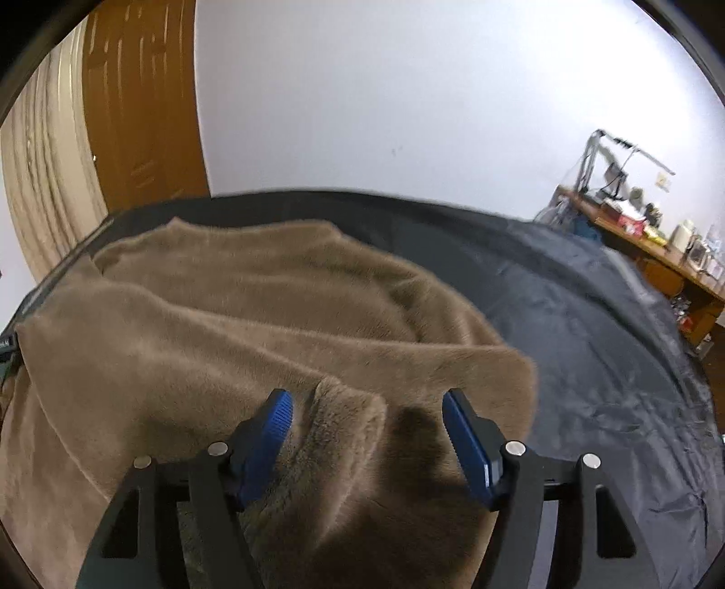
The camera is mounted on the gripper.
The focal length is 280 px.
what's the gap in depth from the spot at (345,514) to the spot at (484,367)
4.3 cm
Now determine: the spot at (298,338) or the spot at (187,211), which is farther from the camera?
the spot at (187,211)
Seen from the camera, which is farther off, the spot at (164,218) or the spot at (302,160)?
the spot at (302,160)
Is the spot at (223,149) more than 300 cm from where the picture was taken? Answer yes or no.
no
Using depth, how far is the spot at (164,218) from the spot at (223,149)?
151.2 cm
